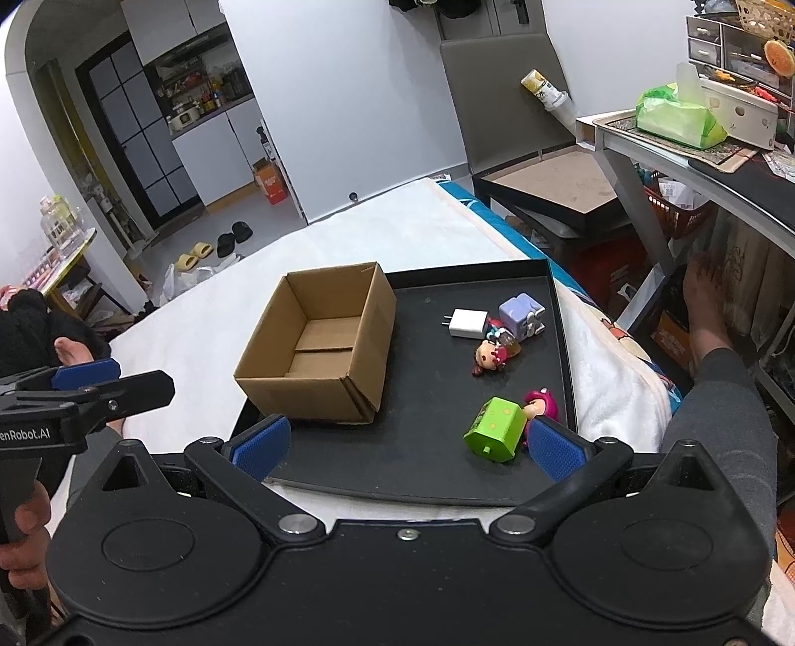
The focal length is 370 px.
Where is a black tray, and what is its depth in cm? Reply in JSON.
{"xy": [412, 454], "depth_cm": 39.4}
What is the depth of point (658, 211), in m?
0.537
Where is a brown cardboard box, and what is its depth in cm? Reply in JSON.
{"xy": [313, 360], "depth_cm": 51.5}
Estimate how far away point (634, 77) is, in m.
0.627
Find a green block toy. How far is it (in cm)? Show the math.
Pixel: (498, 427)
Endpoints: (484, 457), (507, 400)
Size in the image = √((507 − 484)² + (457 − 400)²) = 61 px
Physical size ≈ 6.1 cm
Distance = focal length × physical size / size in the image = 370 × 6.1 / 61 = 37.0 cm
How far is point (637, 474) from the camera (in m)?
0.074
